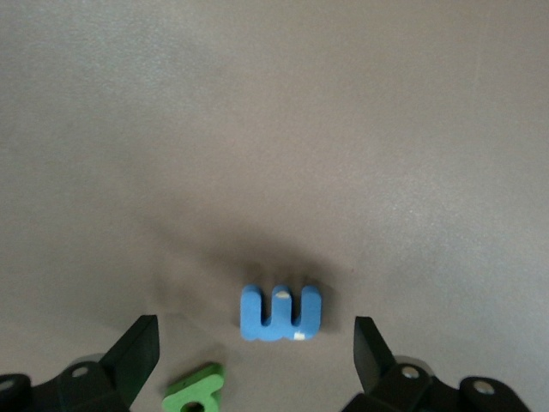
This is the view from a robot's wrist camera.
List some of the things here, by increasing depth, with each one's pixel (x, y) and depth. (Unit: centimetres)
- blue foam letter: [280, 324], 15.2 cm
- green foam letter: [200, 390], 15.6 cm

